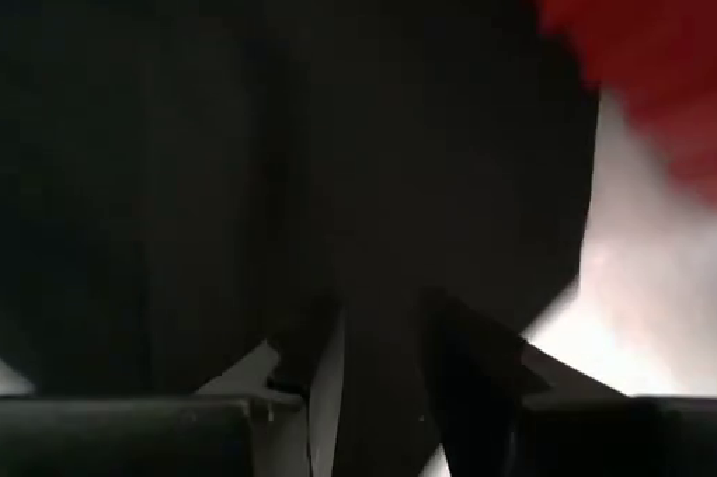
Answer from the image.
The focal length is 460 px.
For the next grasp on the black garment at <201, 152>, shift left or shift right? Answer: Left
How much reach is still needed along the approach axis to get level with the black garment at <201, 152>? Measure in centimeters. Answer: Approximately 10.9 cm
